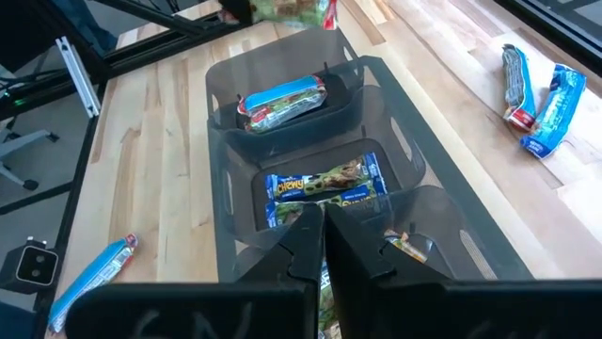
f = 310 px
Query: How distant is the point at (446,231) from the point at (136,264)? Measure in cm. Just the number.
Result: 36.1
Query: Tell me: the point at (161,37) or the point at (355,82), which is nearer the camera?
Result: point at (355,82)
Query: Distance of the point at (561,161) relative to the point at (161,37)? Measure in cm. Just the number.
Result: 72.1
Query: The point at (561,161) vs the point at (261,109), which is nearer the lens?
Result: point at (561,161)
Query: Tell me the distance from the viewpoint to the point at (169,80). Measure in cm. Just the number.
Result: 59.0
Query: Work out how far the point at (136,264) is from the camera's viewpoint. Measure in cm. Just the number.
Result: 37.8
